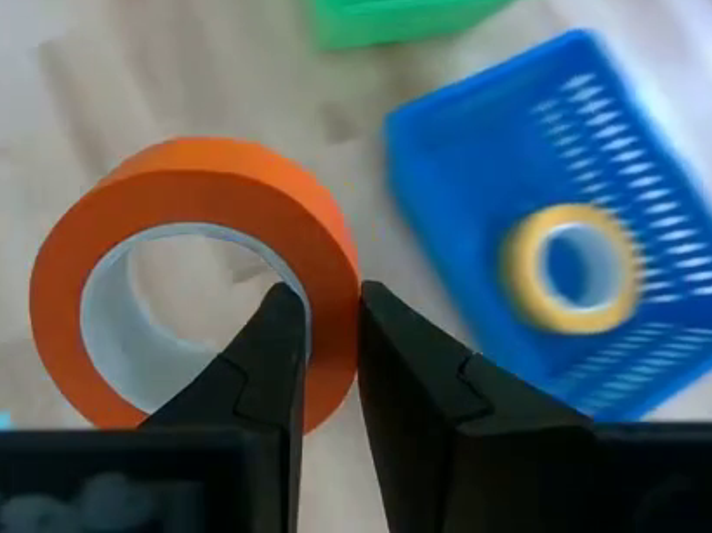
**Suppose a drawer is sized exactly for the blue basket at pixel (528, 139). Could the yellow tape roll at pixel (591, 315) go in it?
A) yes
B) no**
A

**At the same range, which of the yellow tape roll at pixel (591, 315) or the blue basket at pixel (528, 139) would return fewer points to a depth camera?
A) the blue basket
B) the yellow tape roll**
B

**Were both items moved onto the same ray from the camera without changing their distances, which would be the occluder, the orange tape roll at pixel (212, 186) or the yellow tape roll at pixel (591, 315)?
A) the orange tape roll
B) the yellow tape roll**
A

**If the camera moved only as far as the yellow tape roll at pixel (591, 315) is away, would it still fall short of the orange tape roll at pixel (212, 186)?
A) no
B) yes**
A

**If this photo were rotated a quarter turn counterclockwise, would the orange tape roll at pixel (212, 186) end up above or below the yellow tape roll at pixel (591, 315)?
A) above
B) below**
B

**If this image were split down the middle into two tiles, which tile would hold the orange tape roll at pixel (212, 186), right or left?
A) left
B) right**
A

